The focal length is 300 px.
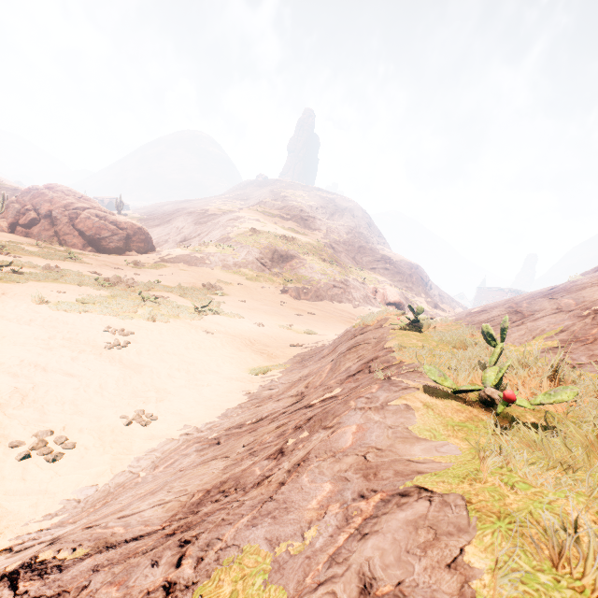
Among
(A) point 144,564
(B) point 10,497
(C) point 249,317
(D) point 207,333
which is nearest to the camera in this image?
(A) point 144,564

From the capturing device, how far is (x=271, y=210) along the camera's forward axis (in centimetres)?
5803

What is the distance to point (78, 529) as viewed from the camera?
6.80 ft

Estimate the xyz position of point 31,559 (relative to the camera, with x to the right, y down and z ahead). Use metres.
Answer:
(-1.55, 1.51, 1.73)

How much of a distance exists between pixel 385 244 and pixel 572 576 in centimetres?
7438

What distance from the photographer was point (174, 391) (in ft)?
19.6

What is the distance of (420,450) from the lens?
136cm

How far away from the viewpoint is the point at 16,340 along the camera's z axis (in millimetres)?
6617

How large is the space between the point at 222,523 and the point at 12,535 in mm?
2629

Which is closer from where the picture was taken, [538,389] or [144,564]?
[144,564]

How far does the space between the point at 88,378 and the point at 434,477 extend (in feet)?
22.0

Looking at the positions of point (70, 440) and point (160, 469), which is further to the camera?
point (70, 440)

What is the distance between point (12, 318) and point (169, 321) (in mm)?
4156

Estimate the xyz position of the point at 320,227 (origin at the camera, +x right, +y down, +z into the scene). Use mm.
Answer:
(4137, -14067, 58844)

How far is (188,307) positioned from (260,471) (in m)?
13.0

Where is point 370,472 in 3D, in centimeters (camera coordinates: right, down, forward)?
(30, 72, 124)

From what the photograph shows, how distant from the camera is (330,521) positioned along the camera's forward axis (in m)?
1.02

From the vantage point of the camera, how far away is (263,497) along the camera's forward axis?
1341 millimetres

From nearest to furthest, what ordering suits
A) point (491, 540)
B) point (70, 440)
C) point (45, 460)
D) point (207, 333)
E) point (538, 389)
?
point (491, 540)
point (538, 389)
point (45, 460)
point (70, 440)
point (207, 333)

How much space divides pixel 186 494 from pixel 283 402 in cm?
260

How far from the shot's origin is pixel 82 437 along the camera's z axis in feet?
13.7

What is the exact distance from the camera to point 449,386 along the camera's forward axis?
1694 mm

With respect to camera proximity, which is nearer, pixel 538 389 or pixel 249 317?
pixel 538 389
